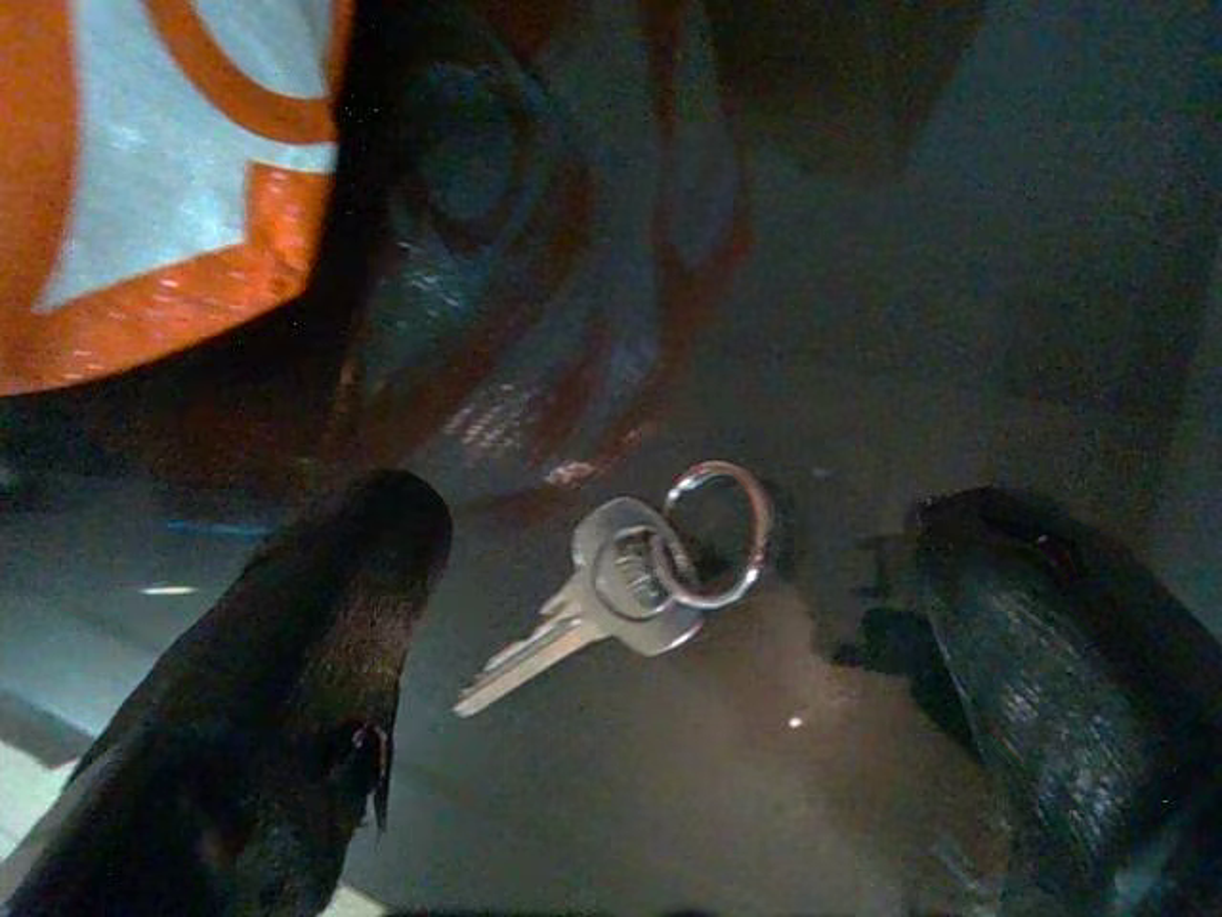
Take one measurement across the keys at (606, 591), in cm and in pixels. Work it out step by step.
True size ≈ 2.5 cm
Endpoints: (578, 525), (629, 644)
Size in pixels = sqrt((629 - 578)^2 + (644 - 525)^2) = 129 px
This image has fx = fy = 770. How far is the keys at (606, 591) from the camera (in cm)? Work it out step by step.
Depth = focal length * true size / size in pixels = 770 * 2.5 / 129 = 14.9 cm
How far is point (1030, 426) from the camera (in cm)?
11.8
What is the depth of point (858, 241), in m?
0.131
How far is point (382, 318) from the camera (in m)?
0.190
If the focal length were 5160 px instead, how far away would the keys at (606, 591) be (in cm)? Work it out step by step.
Depth = focal length * true size / size in pixels = 5160 * 2.5 / 129 = 100.0 cm
